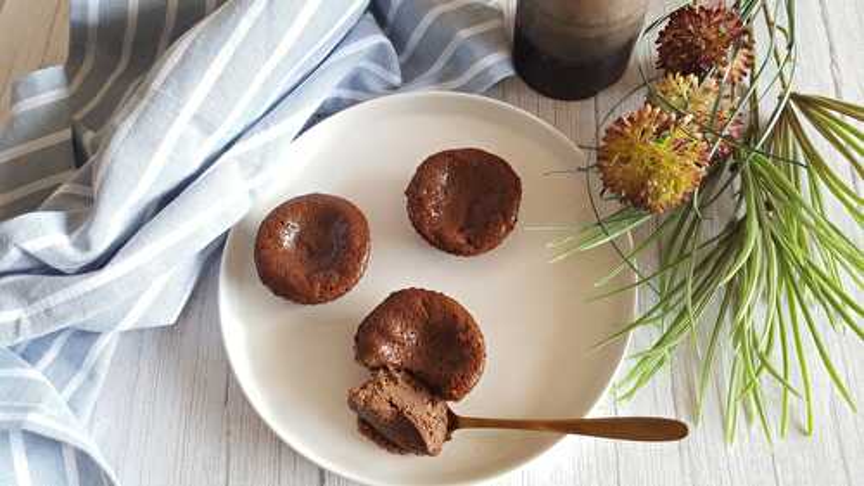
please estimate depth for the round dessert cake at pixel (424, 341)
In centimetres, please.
Close to 65.8 centimetres.
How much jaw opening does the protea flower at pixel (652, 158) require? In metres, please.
Close to 0.048 metres.
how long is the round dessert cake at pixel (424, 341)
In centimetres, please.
5.9 centimetres end to end.
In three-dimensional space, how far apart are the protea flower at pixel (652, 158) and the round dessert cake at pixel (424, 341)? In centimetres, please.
Estimated: 13.8 centimetres.
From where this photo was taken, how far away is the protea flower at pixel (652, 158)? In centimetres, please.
I'd estimate 62.0 centimetres.
